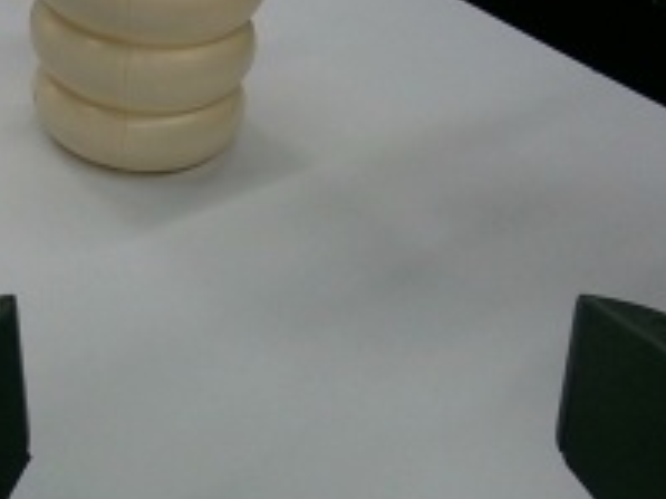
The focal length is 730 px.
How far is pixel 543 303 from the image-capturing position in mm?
338

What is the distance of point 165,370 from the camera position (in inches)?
10.11

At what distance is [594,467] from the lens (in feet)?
0.322

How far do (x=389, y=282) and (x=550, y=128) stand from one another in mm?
194

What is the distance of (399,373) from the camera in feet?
0.934

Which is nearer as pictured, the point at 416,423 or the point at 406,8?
the point at 416,423

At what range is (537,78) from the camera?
51.1 centimetres

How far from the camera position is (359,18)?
0.526 meters

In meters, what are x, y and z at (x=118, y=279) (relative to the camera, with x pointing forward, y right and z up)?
(0.285, -0.087, -0.012)

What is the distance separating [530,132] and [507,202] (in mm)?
82

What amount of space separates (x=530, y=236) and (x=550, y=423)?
0.117 meters

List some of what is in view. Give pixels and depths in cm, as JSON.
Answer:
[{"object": "holder", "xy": [145, 31], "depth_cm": 28.6}]

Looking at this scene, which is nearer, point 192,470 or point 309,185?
point 192,470

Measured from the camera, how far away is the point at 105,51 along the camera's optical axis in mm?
295

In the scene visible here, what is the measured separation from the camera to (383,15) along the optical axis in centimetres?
54.0

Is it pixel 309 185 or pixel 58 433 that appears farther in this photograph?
pixel 309 185

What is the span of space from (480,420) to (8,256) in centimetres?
19.5

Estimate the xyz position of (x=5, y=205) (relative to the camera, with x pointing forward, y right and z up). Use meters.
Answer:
(0.302, -0.142, 0.019)
